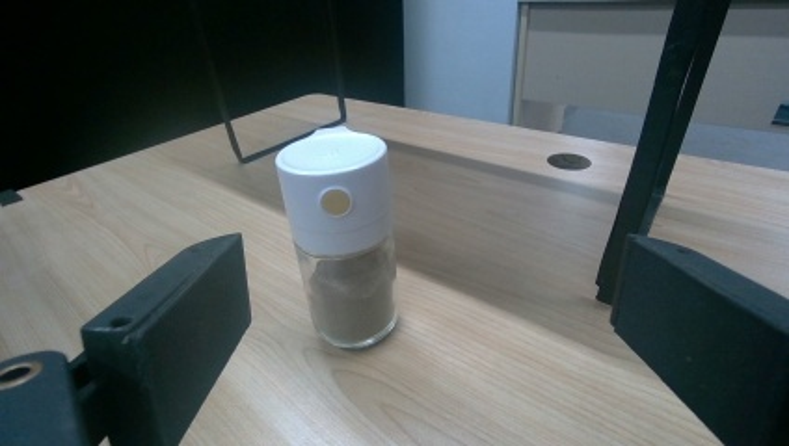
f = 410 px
1. How wide is the white-capped jar where the fingers would close on it?
1. 132 mm
2. 526 mm
3. 264 mm
4. 66 mm
4
2. Depth of the white-capped jar from the viewer?
1. 157 mm
2. 463 mm
3. 91 mm
4. 269 mm
4
3. Give me the longest visible dimension of the white-capped jar.
1. 170 mm
2. 81 mm
1
